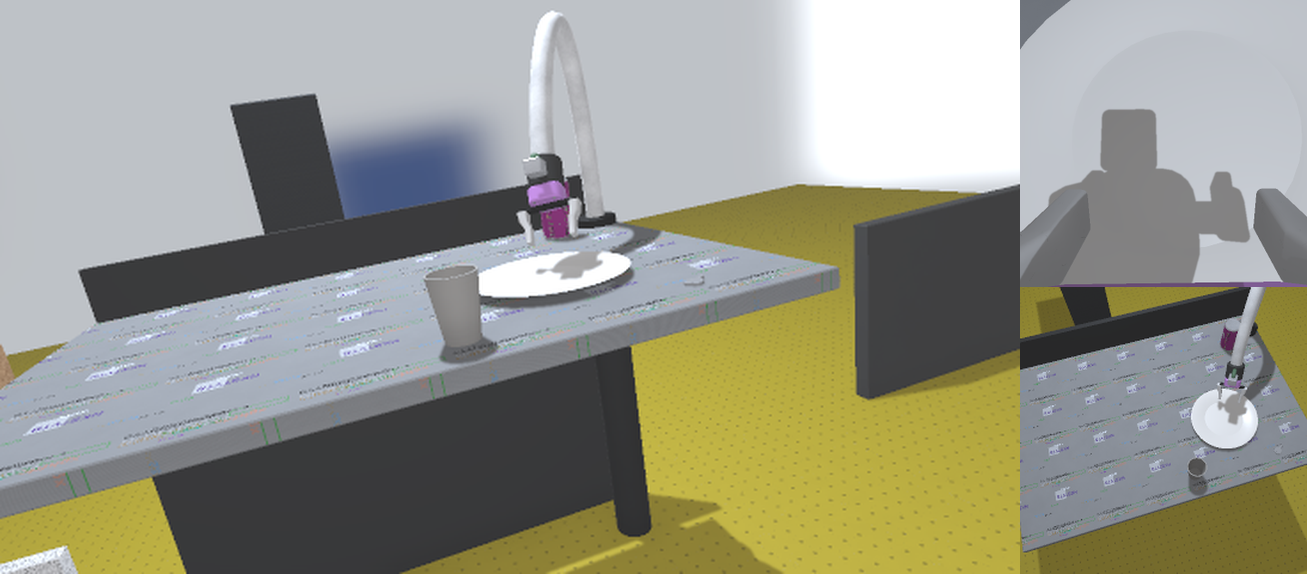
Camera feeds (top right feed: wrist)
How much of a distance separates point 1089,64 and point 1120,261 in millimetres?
131

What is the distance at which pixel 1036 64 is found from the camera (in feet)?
0.604

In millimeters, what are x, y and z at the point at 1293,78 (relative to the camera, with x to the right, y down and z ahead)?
(84, -42, 161)

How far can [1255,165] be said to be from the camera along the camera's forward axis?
0.150m

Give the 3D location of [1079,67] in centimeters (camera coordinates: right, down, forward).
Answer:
(-5.8, -5.3, 18.5)

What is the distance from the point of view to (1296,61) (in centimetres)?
16.1

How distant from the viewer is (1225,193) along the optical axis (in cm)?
14.8

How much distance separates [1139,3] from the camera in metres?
0.189

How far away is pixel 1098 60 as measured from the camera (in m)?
0.187

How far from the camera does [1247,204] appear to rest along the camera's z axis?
0.145m

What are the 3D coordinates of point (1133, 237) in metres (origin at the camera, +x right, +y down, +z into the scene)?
(-0.017, 0.054, 0.149)

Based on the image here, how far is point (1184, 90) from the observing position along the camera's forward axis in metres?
0.171

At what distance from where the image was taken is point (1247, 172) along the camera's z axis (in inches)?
5.90
